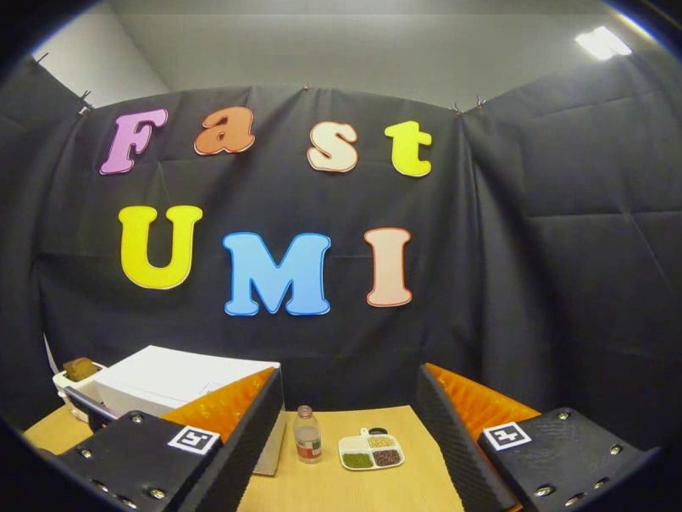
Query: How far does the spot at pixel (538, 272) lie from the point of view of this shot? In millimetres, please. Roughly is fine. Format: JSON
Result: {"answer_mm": 641}
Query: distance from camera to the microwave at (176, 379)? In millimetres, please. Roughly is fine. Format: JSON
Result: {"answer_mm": 470}
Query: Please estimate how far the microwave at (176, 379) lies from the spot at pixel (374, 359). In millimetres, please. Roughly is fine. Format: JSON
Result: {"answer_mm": 660}
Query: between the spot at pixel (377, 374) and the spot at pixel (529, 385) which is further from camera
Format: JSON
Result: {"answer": "spot at pixel (377, 374)"}
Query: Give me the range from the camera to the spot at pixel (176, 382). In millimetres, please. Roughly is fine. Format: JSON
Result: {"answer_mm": 453}
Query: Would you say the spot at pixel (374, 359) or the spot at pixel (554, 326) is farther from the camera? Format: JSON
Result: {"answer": "spot at pixel (374, 359)"}
